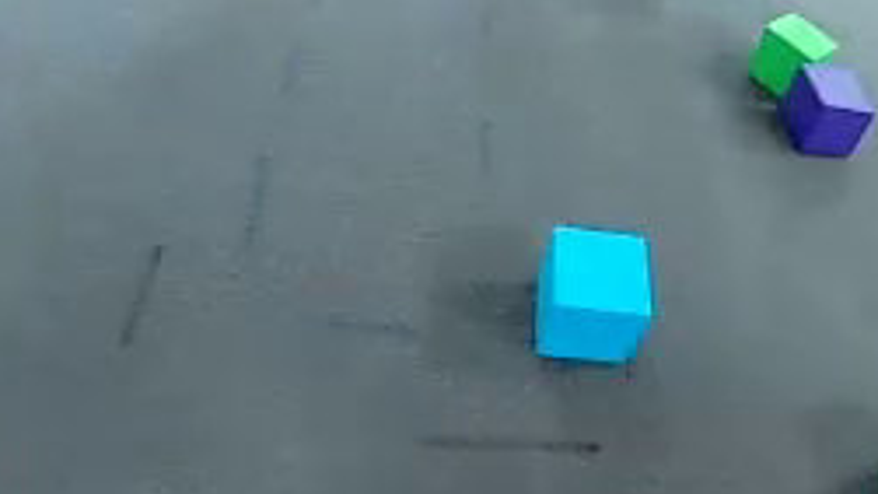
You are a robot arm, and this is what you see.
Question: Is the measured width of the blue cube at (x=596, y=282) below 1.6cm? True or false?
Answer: False.

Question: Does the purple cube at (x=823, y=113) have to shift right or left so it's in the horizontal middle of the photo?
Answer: left

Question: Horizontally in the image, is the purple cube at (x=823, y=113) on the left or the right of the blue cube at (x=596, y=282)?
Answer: right

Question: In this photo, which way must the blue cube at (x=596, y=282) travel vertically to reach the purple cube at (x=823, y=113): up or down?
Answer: up

